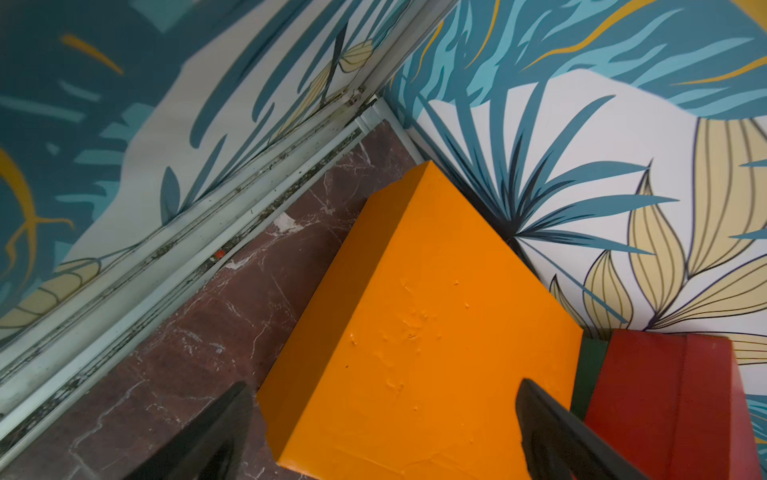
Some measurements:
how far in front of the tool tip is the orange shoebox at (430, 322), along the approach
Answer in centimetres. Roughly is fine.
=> About 12 centimetres
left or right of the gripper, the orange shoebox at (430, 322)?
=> Right
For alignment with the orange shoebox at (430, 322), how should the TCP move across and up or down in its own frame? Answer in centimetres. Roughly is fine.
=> Right: 4 centimetres, down: 9 centimetres
